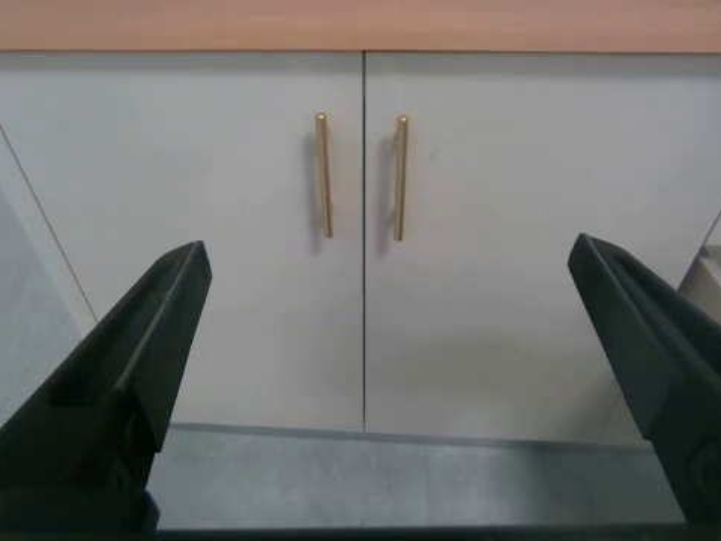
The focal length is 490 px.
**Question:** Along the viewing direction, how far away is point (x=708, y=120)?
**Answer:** 0.468 metres

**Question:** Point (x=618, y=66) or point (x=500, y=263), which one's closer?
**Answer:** Point (x=618, y=66)

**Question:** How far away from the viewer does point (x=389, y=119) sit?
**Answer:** 0.474 metres

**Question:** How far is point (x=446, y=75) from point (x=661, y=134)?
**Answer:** 0.229 metres

